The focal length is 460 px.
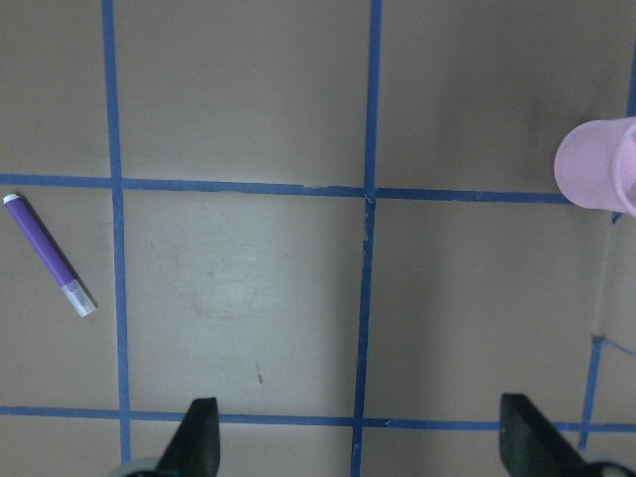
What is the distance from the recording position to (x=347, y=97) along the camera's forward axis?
42.5cm

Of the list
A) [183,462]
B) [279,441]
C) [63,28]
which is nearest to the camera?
[183,462]

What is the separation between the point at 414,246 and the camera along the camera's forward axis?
1.478ft

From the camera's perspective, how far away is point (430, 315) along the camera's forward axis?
463mm

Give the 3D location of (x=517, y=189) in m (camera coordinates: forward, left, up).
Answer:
(0.442, -0.188, 0.049)

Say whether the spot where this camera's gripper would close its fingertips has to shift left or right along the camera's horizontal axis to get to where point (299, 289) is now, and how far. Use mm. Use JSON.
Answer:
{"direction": "left", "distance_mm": 33}

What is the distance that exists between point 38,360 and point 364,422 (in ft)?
1.112

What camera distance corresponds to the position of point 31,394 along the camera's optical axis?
0.471 m

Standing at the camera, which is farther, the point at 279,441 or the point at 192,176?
the point at 279,441

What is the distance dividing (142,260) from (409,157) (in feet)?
0.906

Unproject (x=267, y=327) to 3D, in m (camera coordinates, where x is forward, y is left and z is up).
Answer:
(0.463, 0.053, -0.087)

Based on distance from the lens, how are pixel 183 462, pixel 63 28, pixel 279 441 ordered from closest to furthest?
pixel 183 462 < pixel 63 28 < pixel 279 441

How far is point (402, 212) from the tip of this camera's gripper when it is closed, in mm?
304

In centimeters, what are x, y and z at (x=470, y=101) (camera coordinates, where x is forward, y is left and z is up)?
(42.8, -13.9, 12.9)

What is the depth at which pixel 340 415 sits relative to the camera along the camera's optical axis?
1.577 ft

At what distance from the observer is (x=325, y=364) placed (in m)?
0.470

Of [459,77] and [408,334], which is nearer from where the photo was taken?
[459,77]

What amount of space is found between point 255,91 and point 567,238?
331 mm

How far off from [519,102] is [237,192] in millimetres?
277

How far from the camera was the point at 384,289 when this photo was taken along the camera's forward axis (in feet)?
1.502

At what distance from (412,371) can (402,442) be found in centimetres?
8.1

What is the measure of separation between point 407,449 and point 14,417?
41.2cm

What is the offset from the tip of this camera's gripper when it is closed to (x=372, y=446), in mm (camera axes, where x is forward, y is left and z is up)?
(327, -42, -161)

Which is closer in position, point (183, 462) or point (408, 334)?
point (183, 462)

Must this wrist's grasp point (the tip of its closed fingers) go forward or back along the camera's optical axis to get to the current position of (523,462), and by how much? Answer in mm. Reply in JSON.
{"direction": "back", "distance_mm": 31}

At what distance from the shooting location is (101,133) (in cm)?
42.8

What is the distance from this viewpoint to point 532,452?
0.123 meters
